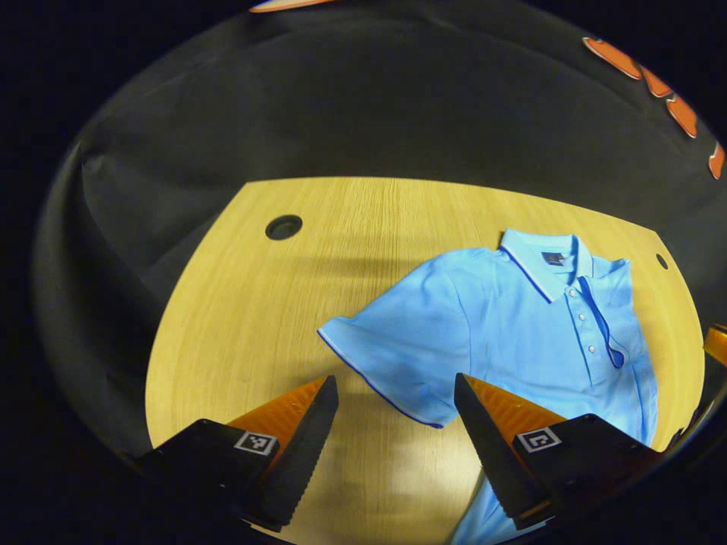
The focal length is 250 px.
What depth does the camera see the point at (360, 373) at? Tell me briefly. Maybe 8.2 inches.
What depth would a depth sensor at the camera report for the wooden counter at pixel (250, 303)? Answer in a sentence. That's 10.5 inches.
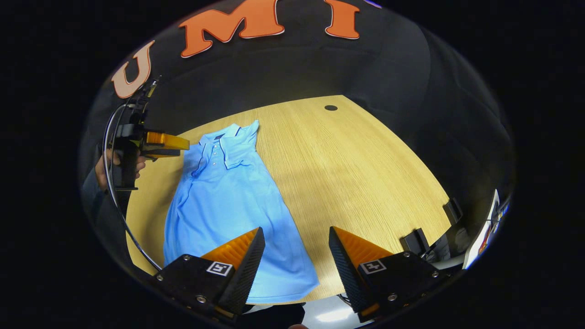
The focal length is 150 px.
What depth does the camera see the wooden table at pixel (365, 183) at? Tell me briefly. Maybe 11.7 inches.
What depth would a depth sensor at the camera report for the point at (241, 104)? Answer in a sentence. That's 21.4 inches.
